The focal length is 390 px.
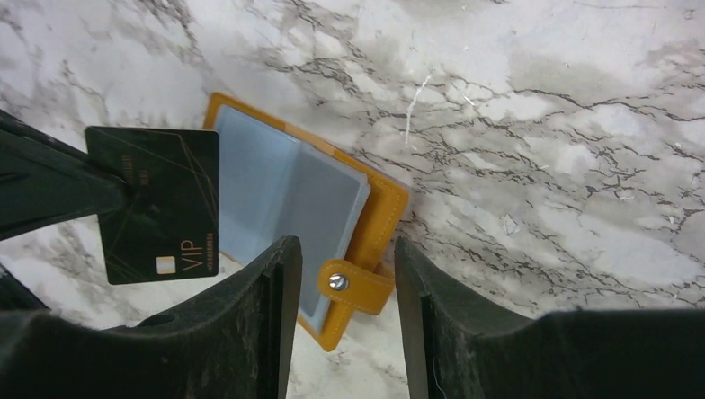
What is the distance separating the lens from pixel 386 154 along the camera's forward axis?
229mm

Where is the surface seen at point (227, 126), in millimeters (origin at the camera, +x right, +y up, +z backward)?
(-83, 49, -260)

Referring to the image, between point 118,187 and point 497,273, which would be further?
point 497,273

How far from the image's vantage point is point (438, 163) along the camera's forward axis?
0.716 ft

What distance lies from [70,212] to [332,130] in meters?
0.14

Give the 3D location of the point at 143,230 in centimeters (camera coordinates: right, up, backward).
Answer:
(-10.1, -1.5, -18.9)

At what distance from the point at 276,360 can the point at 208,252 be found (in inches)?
4.53

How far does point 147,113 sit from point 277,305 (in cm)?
24.9

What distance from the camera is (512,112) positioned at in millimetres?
201

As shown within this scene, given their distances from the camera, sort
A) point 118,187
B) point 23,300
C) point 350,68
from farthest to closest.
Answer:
1. point 23,300
2. point 350,68
3. point 118,187

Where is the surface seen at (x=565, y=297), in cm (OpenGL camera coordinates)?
(11.1, -5.2, -20.1)

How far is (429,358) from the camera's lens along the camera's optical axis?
0.242 ft

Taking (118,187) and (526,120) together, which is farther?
(526,120)

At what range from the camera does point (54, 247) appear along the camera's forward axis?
35.7cm

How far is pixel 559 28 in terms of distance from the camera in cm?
18.8

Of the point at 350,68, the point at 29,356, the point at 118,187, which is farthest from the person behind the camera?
the point at 350,68

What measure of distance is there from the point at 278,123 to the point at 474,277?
0.15m

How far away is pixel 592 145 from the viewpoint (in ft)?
0.62

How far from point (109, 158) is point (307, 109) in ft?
0.37

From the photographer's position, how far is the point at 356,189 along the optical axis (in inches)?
8.12

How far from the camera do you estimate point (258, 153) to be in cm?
25.4

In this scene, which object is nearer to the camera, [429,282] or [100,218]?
[429,282]
